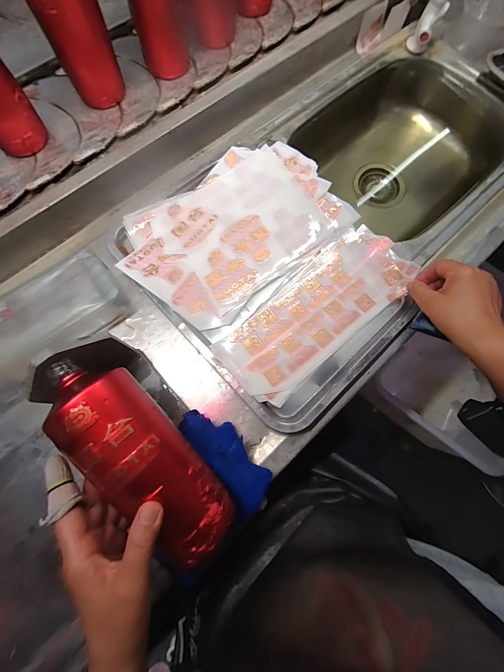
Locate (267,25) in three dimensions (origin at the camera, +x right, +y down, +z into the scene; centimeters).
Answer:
(2.8, -58.0, 54.3)

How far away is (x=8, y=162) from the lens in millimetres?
453

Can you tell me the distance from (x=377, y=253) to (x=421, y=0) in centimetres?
60.1

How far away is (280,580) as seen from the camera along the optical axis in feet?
1.000

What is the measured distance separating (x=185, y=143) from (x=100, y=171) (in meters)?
0.158

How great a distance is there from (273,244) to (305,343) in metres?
0.161

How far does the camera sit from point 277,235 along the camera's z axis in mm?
445

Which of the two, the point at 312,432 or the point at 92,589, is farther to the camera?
the point at 312,432

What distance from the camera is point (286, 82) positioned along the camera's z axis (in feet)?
1.807

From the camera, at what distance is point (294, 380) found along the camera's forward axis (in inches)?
15.09

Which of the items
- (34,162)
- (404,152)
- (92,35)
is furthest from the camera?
(404,152)

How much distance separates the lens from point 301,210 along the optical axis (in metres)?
0.451

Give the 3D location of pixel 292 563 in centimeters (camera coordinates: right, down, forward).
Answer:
(4.3, 24.2, 30.9)

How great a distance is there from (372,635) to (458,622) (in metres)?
0.061

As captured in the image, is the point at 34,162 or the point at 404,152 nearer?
the point at 34,162

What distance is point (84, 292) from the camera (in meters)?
0.376

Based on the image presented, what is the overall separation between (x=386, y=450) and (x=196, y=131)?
3.709 ft

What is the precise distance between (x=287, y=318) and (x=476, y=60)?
2.255 feet

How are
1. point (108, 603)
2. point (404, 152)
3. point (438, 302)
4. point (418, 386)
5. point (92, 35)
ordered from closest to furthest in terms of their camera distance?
point (108, 603) < point (438, 302) < point (92, 35) < point (404, 152) < point (418, 386)

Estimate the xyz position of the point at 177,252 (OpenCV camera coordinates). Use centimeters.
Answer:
(-11.1, -12.5, 43.3)

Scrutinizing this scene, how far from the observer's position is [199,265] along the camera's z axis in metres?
0.429

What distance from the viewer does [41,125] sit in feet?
1.473

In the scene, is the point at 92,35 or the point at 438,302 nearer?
the point at 438,302
